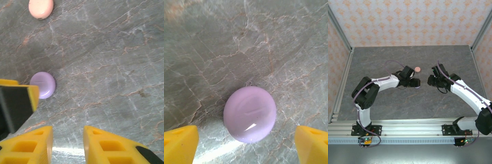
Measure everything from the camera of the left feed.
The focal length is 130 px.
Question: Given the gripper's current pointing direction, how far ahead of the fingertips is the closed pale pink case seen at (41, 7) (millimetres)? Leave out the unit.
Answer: 210

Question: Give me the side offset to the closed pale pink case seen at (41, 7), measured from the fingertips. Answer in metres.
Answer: 0.049 to the left

